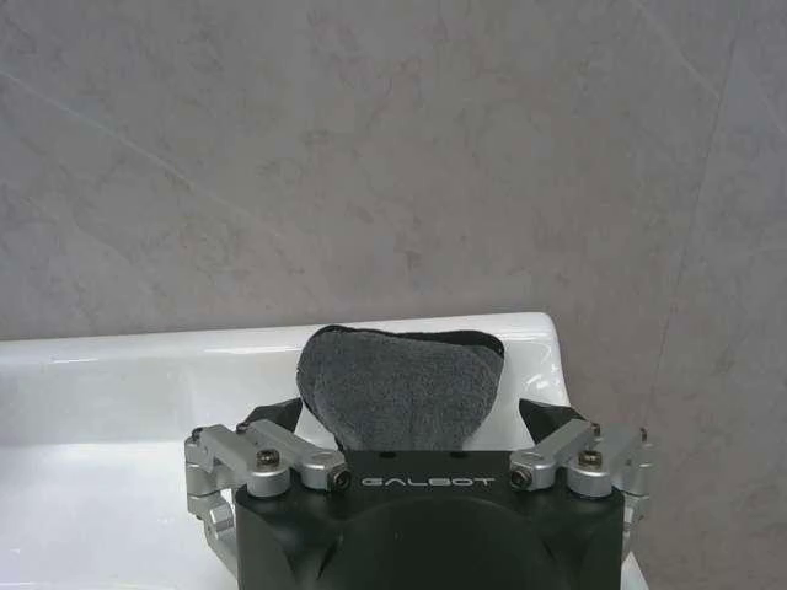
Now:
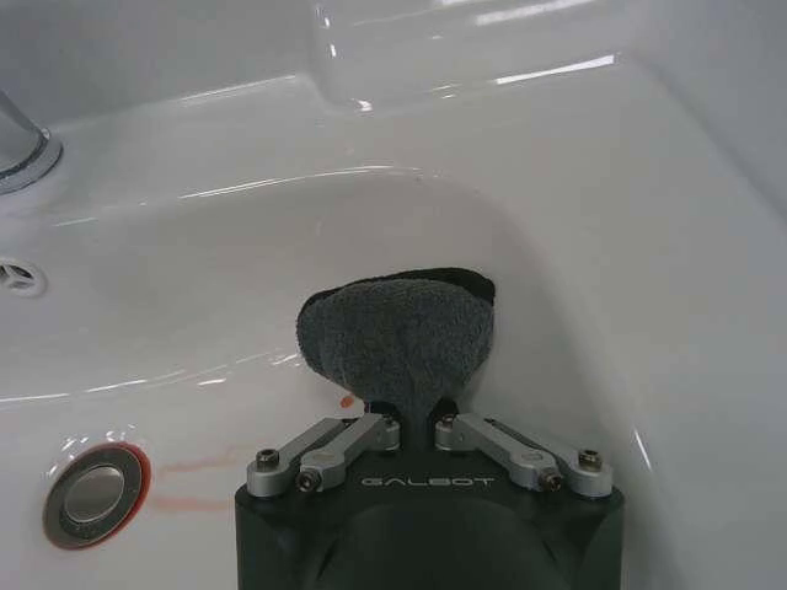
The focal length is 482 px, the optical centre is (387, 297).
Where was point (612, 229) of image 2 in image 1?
out of view
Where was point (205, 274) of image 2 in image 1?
out of view
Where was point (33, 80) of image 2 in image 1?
out of view
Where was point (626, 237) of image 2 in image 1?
out of view
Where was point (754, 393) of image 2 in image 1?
out of view
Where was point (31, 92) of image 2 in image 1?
out of view
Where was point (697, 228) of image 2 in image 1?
out of view
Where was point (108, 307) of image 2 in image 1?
out of view
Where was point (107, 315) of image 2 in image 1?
out of view
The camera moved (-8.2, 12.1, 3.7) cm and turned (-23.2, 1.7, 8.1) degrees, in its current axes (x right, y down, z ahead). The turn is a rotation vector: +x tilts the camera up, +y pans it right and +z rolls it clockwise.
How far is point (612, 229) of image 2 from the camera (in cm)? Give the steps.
Same point in image 1: out of view, so can't triangulate
Estimated depth ≈ 20.1 cm
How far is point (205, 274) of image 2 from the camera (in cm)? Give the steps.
Same point in image 1: out of view, so can't triangulate
Estimated depth ≈ 27.1 cm
